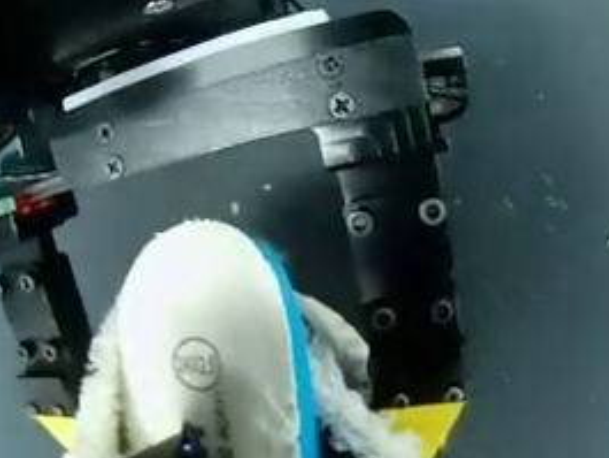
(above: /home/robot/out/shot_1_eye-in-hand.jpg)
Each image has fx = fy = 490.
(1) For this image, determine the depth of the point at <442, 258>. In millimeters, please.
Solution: around 93 millimetres
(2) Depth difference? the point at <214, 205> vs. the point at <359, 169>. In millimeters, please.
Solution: around 85 millimetres
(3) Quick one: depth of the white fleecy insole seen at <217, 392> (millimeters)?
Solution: around 102 millimetres
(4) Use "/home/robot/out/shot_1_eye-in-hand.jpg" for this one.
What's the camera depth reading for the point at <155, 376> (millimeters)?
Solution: around 109 millimetres
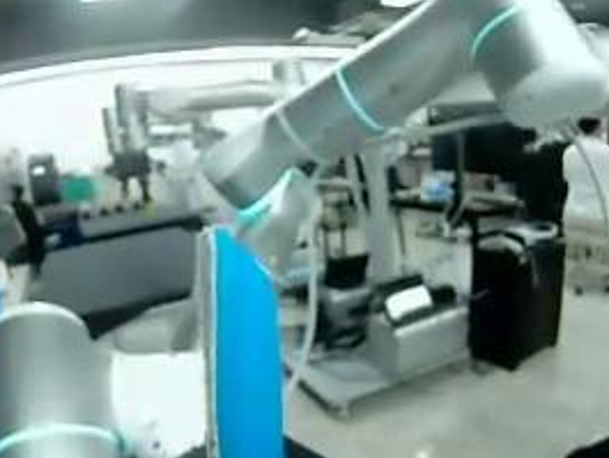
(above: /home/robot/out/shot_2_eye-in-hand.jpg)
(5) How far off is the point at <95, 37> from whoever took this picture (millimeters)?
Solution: around 4106 millimetres
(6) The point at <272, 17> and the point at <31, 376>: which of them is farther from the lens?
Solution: the point at <272, 17>
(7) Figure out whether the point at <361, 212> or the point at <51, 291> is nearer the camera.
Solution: the point at <51, 291>
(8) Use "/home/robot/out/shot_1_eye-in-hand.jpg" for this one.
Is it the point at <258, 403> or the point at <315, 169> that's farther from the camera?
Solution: the point at <315, 169>
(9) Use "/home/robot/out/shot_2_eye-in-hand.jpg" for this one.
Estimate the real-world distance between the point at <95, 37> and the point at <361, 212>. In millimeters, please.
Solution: around 3422 millimetres
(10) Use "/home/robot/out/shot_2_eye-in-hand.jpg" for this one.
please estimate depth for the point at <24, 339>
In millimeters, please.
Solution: around 319 millimetres
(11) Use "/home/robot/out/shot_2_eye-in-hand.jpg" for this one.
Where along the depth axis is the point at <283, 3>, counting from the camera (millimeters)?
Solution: around 4733 millimetres
